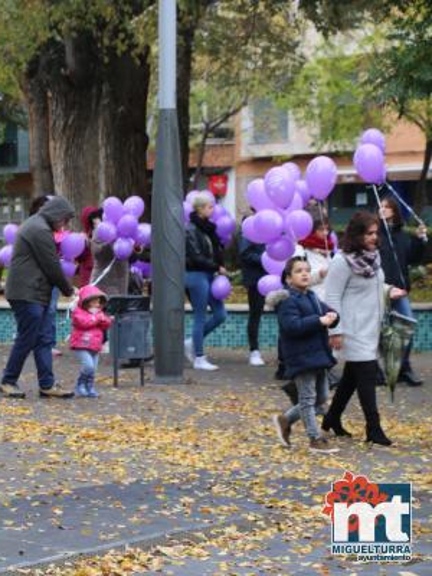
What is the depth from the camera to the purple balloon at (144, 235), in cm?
1671.9
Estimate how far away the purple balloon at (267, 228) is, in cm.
1430.5
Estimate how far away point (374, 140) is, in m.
13.914
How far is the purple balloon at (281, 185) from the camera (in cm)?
1439.1
